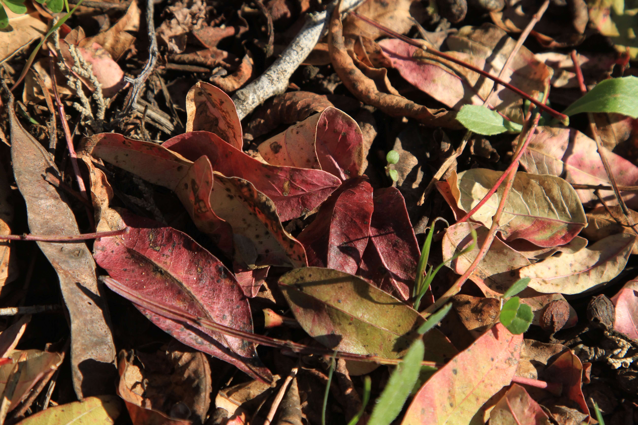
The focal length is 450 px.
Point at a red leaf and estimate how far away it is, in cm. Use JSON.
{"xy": [260, 174], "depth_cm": 16.0}
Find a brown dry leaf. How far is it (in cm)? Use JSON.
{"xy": [66, 265], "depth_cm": 15.9}
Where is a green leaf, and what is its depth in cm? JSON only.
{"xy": [481, 120], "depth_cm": 19.0}
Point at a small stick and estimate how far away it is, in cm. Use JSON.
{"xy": [466, 65], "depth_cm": 20.4}
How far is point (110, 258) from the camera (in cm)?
15.8
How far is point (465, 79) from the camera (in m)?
0.208
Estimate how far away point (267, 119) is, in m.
0.199
